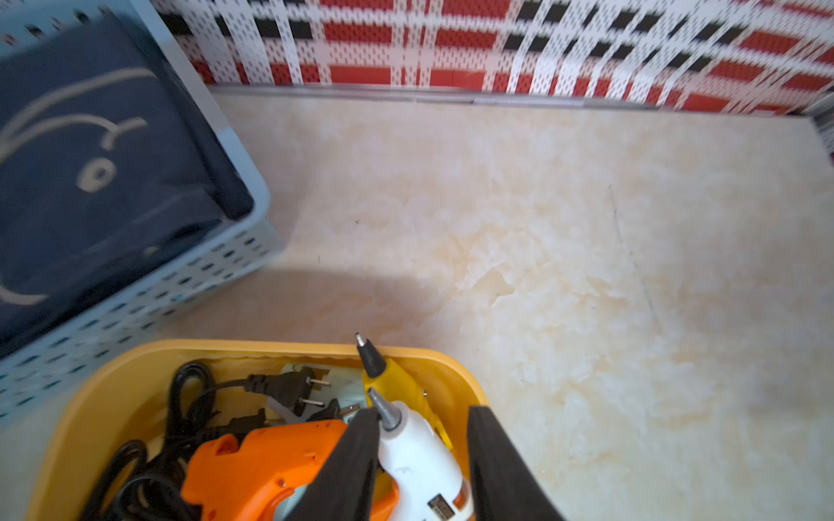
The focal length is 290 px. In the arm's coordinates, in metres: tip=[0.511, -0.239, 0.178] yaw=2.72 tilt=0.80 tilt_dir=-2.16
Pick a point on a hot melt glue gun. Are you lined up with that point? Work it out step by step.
Hot melt glue gun: pixel (419, 455)
Spot straight below the gripper: (402, 401)
Error right in the image ≈ 0.009 m
Error up in the image ≈ -0.022 m
Image right, in the arm's axes = (cos(yaw), sin(yaw)) = (cos(2.72), sin(2.72)) = (-0.912, 0.409)
Image up, in the arm's axes = (-sin(yaw), cos(yaw)) = (-0.409, -0.912)
Move = error right * image right + error up * image up = 0.009 * (-0.912, 0.409) + (-0.022) * (-0.409, -0.912) = (0.001, 0.024) m
New position = tip + move = (0.511, -0.239) + (0.001, 0.024) = (0.512, -0.215) m
Length of the move = sqrt(0.001^2 + 0.024^2) = 0.024 m
Lined up (within 0.02 m)? 0.024 >= 0.02, so no
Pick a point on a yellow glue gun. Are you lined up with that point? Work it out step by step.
Yellow glue gun: pixel (392, 379)
Spot straight below the gripper: (402, 401)
Error right in the image ≈ -0.004 m
Error up in the image ≈ 0.009 m
Image right, in the arm's axes = (cos(yaw), sin(yaw)) = (cos(2.72), sin(2.72)) = (-0.912, 0.409)
Image up, in the arm's axes = (-sin(yaw), cos(yaw)) = (-0.409, -0.912)
Move = error right * image right + error up * image up = -0.004 * (-0.912, 0.409) + 0.009 * (-0.409, -0.912) = (0.000, -0.010) m
New position = tip + move = (0.511, -0.239) + (0.000, -0.010) = (0.511, -0.249) m
Length of the move = sqrt(0.000^2 + (-0.010)^2) = 0.010 m
Lined up (within 0.02 m)? 0.010 < 0.02, so yes
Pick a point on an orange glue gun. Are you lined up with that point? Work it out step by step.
Orange glue gun: pixel (262, 460)
Spot straight below the gripper: (402, 401)
Error right in the image ≈ -0.073 m
Error up in the image ≈ -0.032 m
Image right, in the arm's axes = (cos(yaw), sin(yaw)) = (cos(2.72), sin(2.72)) = (-0.912, 0.409)
Image up, in the arm's axes = (-sin(yaw), cos(yaw)) = (-0.409, -0.912)
Move = error right * image right + error up * image up = -0.073 * (-0.912, 0.409) + (-0.032) * (-0.409, -0.912) = (0.080, -0.001) m
New position = tip + move = (0.511, -0.239) + (0.080, -0.001) = (0.591, -0.240) m
Length of the move = sqrt(0.080^2 + (-0.001)^2) = 0.080 m
Lined up (within 0.02 m)? 0.080 >= 0.02, so no
